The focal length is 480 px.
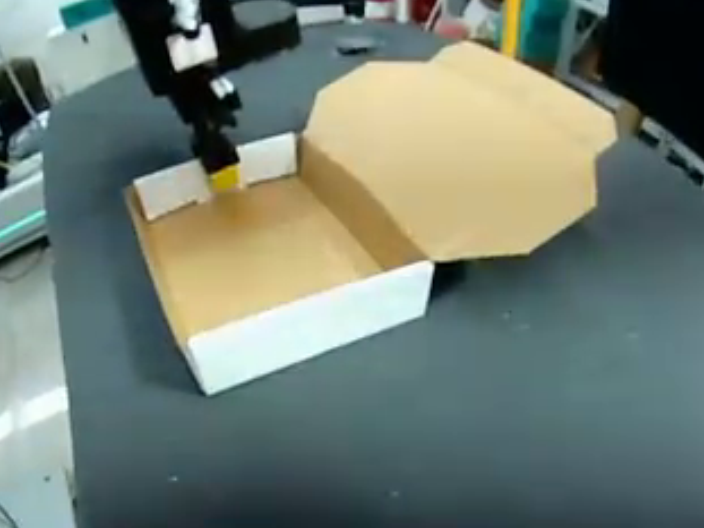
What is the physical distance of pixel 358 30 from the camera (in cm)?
84.7

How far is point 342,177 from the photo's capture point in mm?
354

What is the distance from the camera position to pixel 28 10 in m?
2.065

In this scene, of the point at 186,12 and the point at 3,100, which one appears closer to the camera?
the point at 186,12

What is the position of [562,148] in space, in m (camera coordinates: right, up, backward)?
(0.144, 0.085, -0.298)

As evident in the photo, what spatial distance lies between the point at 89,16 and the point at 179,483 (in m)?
2.943

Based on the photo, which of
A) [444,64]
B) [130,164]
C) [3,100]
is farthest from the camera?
[3,100]

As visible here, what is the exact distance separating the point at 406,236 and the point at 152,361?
17.4 centimetres

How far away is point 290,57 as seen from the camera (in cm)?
70.5

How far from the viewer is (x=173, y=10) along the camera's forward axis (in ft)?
0.810

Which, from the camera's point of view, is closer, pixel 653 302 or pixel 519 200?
pixel 519 200

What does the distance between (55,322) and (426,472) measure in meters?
1.447

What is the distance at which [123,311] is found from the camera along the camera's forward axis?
0.299m

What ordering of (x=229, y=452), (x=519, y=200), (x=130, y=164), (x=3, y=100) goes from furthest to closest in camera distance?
(x=3, y=100) → (x=130, y=164) → (x=519, y=200) → (x=229, y=452)

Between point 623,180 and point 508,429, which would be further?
point 623,180

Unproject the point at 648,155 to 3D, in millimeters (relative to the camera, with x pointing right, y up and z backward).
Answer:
(392, 165, -531)

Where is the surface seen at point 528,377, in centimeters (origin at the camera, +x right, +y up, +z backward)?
(10.8, -6.2, -26.6)

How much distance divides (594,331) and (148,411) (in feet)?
0.958

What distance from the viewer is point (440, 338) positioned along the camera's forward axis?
0.285 metres

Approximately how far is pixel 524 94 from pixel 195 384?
12.50 inches

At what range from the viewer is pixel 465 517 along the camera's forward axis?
202 millimetres

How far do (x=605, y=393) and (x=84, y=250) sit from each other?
0.401 metres

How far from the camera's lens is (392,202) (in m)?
0.313
